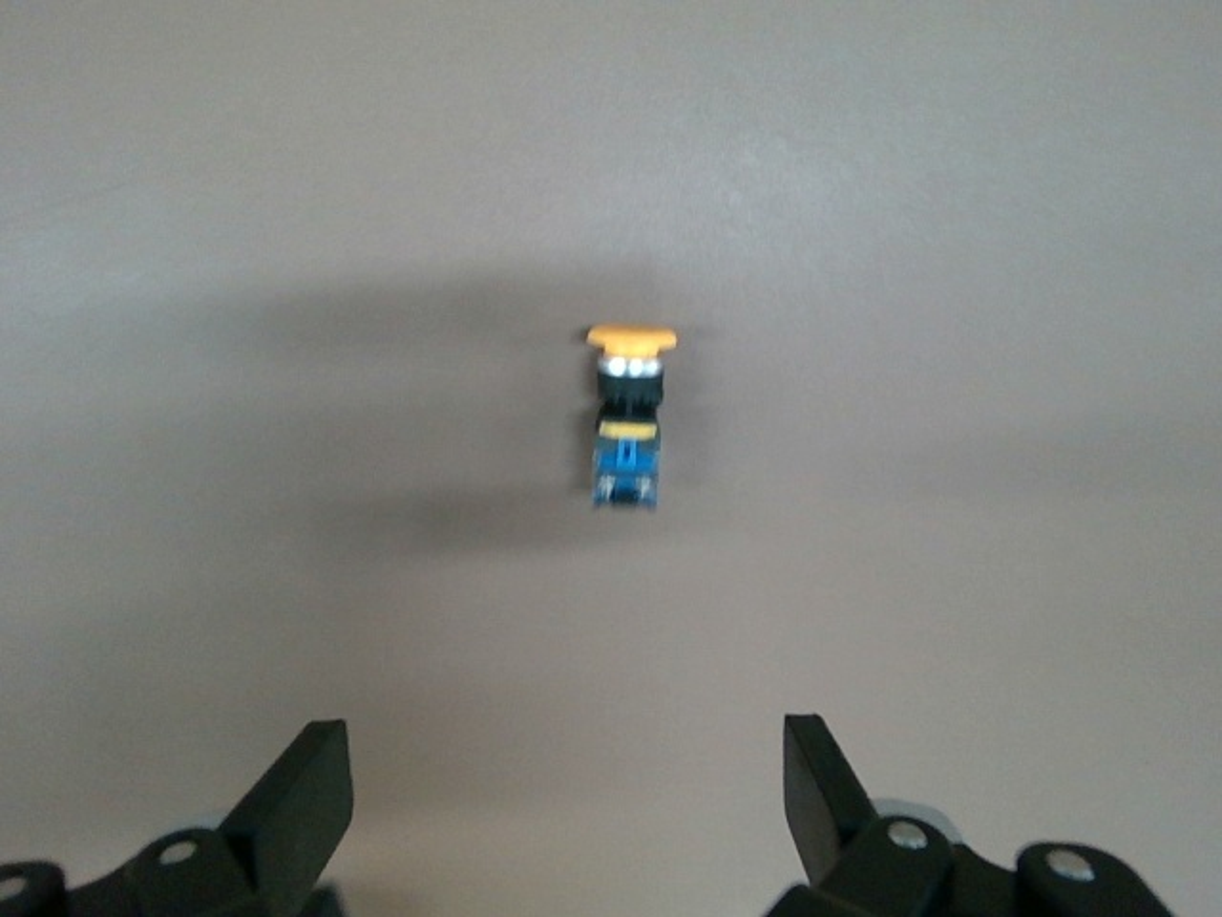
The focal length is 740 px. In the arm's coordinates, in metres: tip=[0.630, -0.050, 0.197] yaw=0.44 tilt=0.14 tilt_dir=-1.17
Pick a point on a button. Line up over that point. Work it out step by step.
Button: at (627, 409)
Going straight down, the gripper lands at: (589, 499)
Error right in the picture ~ 0.018 m
Error up in the picture ~ 0.040 m
Picture right, in the arm's axes = (cos(yaw), sin(yaw)) = (cos(0.44), sin(0.44)) = (0.905, 0.426)
Picture up, in the arm's axes = (-sin(yaw), cos(yaw)) = (-0.426, 0.905)
Move = error right * picture right + error up * picture up = 0.018 * (0.905, 0.426) + 0.040 * (-0.426, 0.905) = (-0.001, 0.044) m
Target = tip + move = (0.630, -0.050) + (-0.001, 0.044) = (0.629, -0.006) m
Length of the move = sqrt((-0.001)**2 + 0.044**2) = 0.044 m
Lined up before moving (within 0.02 m)? 0.044 >= 0.02, so no
